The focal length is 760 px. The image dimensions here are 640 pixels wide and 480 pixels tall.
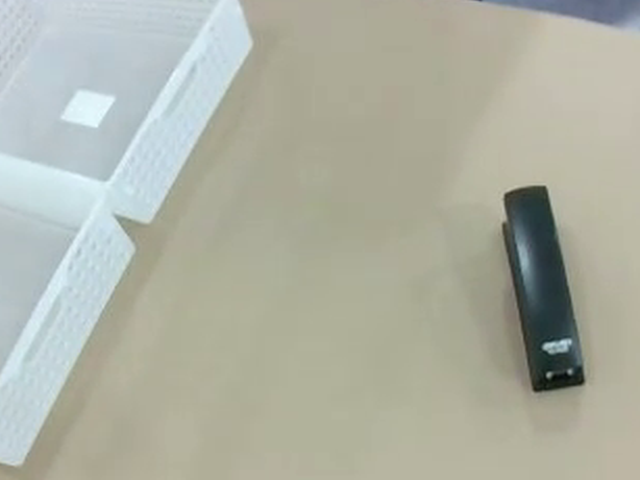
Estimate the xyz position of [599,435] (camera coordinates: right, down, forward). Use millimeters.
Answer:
(169, 114, 422)

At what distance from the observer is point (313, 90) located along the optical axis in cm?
60.9

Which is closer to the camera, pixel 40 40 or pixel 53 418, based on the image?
pixel 53 418

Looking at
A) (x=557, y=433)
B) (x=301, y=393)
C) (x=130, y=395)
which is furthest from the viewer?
(x=130, y=395)

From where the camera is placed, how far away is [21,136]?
684 millimetres

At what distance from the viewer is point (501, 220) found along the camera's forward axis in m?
0.509

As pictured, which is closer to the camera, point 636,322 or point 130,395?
point 636,322

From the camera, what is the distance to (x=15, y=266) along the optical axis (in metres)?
0.606

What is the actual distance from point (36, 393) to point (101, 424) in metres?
0.052

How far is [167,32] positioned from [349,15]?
0.171m

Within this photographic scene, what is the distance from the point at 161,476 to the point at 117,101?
34.9 centimetres

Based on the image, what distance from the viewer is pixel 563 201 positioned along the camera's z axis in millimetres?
502

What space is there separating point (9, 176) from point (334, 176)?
0.870 ft

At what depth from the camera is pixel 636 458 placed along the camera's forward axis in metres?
0.410

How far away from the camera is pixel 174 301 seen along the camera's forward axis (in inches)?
21.55

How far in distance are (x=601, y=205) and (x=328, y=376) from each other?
0.218 meters

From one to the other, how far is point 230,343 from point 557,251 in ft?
0.751

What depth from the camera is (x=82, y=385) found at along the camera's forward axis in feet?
1.755

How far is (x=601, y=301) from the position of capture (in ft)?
1.515

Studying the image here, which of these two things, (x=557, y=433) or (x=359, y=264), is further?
(x=359, y=264)

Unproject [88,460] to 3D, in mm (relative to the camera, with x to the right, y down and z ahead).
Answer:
(-164, 155, 503)

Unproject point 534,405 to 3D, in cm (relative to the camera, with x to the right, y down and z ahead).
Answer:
(13.2, 9.9, 44.2)

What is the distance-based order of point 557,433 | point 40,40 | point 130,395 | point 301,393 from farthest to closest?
point 40,40
point 130,395
point 301,393
point 557,433
